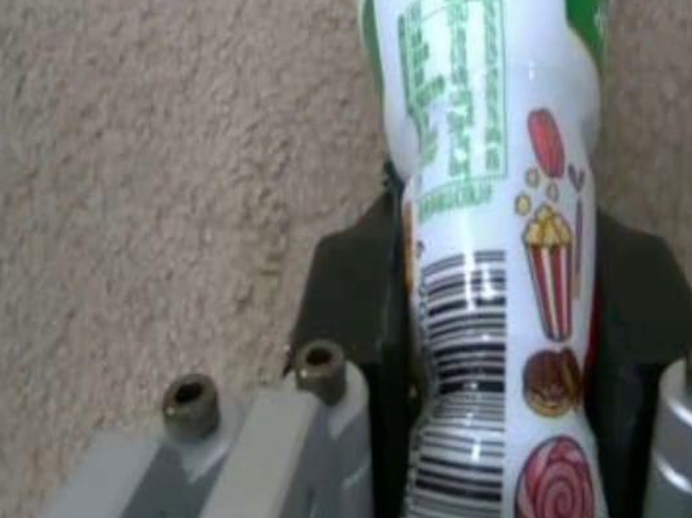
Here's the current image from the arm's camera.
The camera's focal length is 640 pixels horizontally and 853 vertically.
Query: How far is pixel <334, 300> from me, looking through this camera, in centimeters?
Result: about 9.9 centimeters
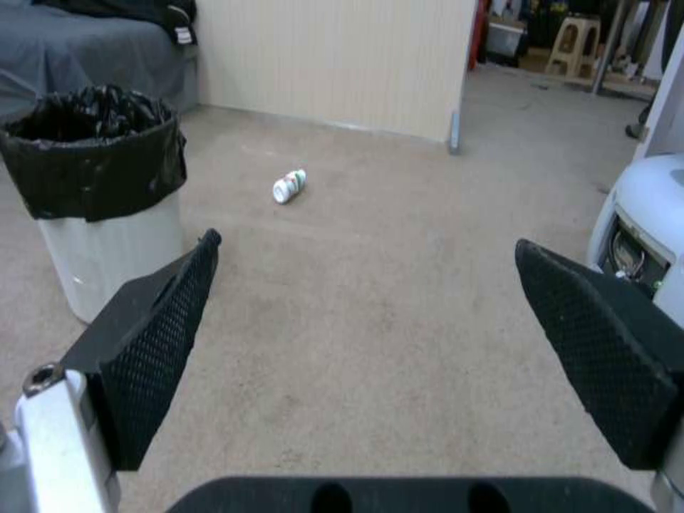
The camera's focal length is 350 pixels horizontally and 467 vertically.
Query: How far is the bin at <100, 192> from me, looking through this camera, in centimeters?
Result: about 50.8 centimeters
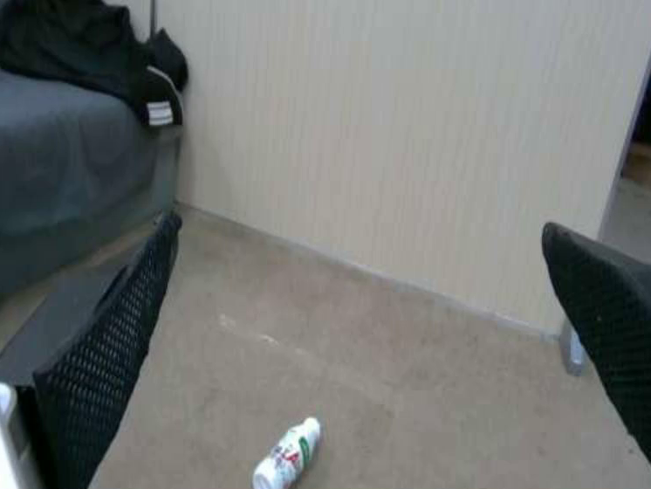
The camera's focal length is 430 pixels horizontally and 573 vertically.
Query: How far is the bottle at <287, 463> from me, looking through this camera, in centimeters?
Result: about 62.7 centimeters
